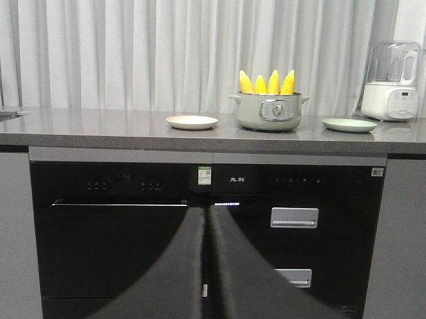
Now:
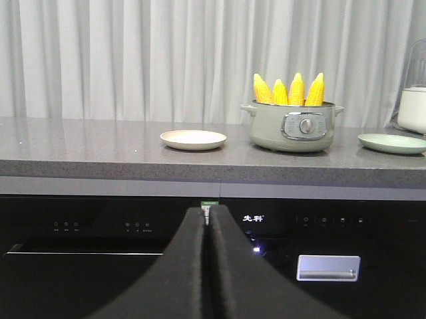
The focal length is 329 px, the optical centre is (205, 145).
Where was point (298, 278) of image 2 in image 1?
[271, 225]
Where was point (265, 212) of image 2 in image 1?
[246, 174]
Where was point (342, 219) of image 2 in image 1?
[304, 180]
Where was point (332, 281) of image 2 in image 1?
[298, 228]
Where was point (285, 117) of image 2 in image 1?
[262, 103]
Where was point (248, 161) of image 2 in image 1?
[233, 136]
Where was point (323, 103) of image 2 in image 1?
[293, 93]
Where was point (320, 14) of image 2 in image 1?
[296, 21]
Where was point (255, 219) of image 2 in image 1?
[239, 180]
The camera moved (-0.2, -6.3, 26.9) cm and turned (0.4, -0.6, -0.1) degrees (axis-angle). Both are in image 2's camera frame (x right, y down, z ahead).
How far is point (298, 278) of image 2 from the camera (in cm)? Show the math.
Same point in image 1: (271, 225)
Lens distortion: small
Without the rotation = (271, 225) rotated by (-0.4, 0.6, 0.1) degrees = (275, 228)
Disparity in y = 228 − 278 = -50 px
Pixels from centre = 228 − 145 = 83 px
Depth = (focal length × move down − pixels from centre × move ahead) / disparity = (329 × (-6.3) − 83 × 26.9) / (-50) = (-2072.7 − 2232.7) / (-50) = -4305.4 / (-50) = 86.1 cm
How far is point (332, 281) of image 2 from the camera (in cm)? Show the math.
Same point in image 1: (298, 228)
Lens distortion: small
Without the rotation = (298, 228) rotated by (-0.4, 0.6, 0.1) degrees = (302, 231)
Disparity in y = 231 − 281 = -50 px
Pixels from centre = 231 − 145 = 86 px
Depth = (focal length × move down − pixels from centre × move ahead) / disparity = (329 × (-6.3) − 86 × 26.9) / (-50) = (-2072.7 − 2313.4) / (-50) = -4386.1 / (-50) = 87.7 cm
